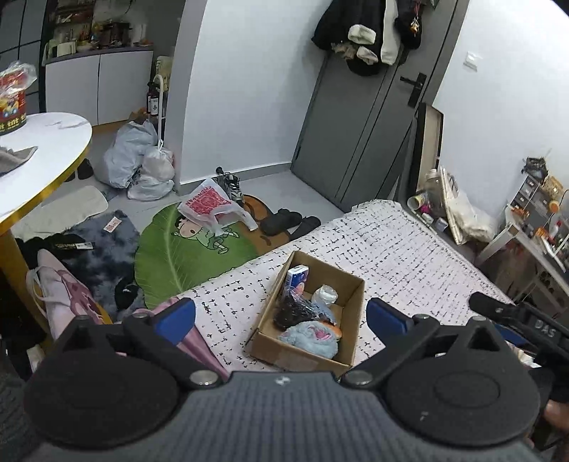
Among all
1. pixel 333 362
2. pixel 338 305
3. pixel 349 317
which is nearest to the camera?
pixel 333 362

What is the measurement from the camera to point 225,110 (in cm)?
126.0

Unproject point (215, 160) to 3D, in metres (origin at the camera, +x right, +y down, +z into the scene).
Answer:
(-0.380, -0.443, 1.448)

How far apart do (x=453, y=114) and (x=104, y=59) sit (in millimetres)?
2400

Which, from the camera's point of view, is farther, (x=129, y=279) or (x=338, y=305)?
(x=129, y=279)

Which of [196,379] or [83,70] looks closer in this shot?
[196,379]

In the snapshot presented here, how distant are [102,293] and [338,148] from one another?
1.534 m

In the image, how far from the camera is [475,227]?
904mm

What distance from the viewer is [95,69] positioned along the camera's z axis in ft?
4.448

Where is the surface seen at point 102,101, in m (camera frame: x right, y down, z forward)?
(-1.468, -1.113, 1.581)

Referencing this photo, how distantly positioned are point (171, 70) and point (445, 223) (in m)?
1.494

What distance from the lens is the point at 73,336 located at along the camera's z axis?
66mm

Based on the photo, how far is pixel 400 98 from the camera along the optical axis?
1.209 meters

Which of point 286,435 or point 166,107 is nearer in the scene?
point 286,435

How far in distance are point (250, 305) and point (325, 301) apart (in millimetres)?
143

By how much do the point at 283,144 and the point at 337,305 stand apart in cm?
144.5

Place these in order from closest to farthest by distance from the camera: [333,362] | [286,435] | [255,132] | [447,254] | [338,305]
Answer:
[286,435]
[333,362]
[338,305]
[447,254]
[255,132]

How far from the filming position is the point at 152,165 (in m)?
1.214

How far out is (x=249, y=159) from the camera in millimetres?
1620

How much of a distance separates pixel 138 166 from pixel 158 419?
4.848ft

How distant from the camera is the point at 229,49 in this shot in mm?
1016

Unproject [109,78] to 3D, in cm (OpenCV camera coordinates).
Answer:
(-138.0, -126.9, 149.6)

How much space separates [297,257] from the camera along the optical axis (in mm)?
504
